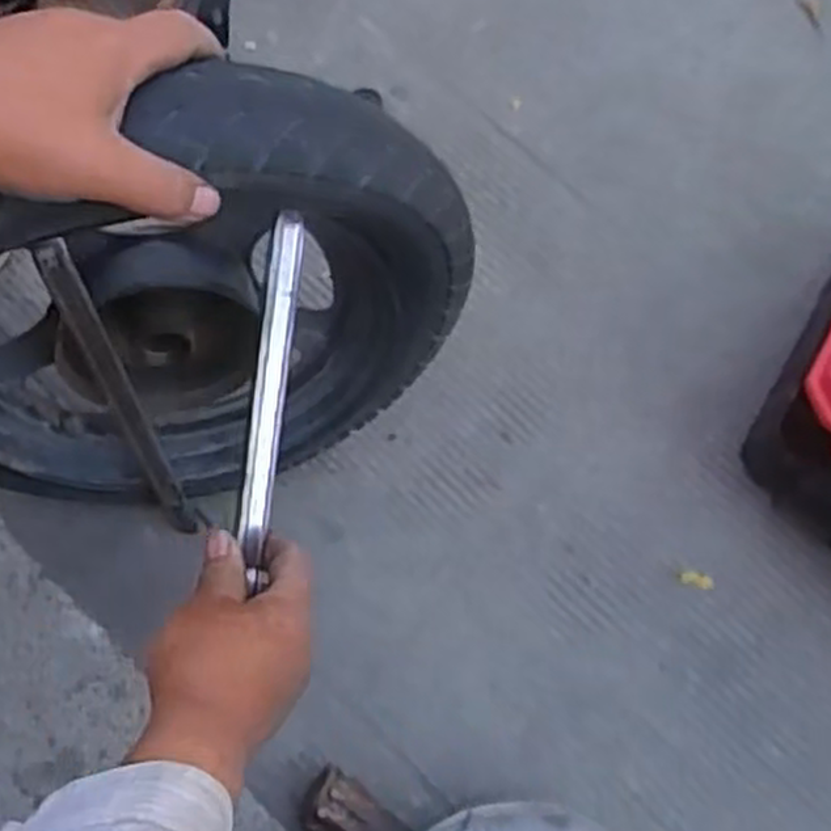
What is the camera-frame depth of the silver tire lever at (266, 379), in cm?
49.7
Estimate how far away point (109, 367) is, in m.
0.588
